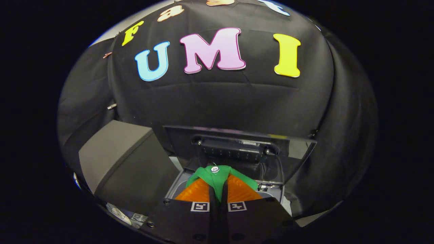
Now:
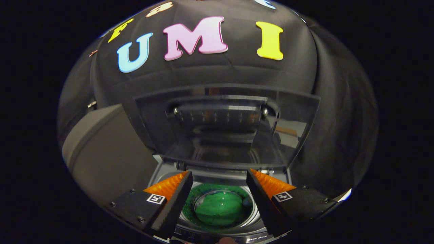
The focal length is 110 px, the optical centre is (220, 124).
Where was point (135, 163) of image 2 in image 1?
[158, 173]
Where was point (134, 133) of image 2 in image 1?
[159, 150]
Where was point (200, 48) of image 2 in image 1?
[219, 64]
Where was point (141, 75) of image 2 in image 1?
[162, 85]
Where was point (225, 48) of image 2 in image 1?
[243, 66]
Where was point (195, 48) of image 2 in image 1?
[213, 63]
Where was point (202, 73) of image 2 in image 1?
[221, 89]
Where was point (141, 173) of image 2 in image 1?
[161, 180]
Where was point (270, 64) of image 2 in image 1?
[287, 82]
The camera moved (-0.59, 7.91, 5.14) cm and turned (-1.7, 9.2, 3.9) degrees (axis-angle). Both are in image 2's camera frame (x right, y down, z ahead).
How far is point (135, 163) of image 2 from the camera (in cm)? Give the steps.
Match in image 1: (158, 173)
Lens distortion: too large to triangulate
Depth ≈ 23.3 cm
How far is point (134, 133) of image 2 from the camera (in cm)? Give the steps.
Match in image 1: (159, 150)
Lens distortion: too large to triangulate
Depth ≈ 23.9 cm
